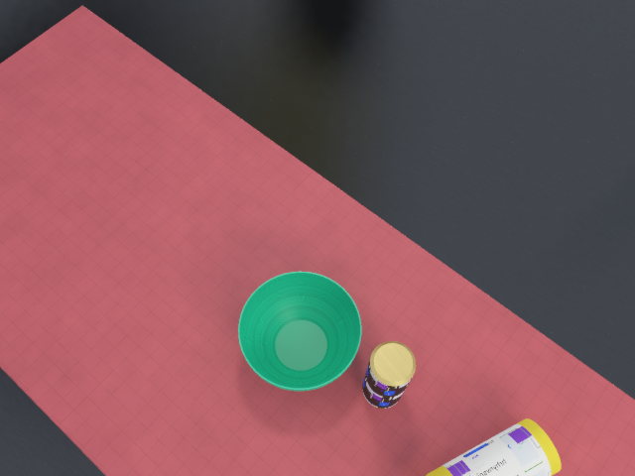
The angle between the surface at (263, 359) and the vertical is 38 deg.
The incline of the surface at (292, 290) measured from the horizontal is 63 deg.
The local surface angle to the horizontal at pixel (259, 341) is 51 deg.
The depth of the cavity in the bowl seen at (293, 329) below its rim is 0.07 m.
